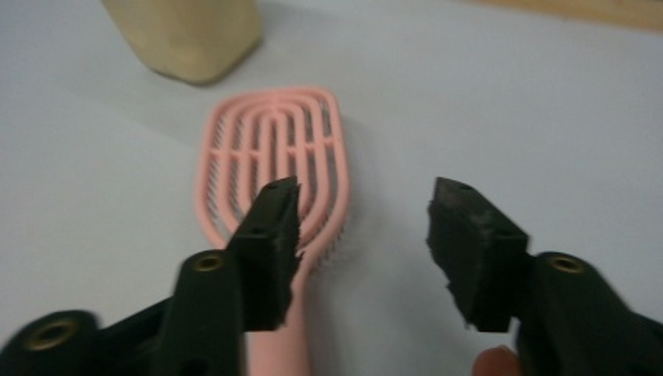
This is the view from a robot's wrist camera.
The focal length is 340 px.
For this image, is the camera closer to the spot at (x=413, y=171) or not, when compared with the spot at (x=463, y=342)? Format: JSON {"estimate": false}
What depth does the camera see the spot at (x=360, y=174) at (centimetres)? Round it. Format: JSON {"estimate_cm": 20}
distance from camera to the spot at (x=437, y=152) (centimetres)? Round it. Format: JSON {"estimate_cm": 20}
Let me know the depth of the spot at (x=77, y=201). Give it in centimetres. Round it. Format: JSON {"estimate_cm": 21}
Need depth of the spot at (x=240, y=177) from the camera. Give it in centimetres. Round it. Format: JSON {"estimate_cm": 17}
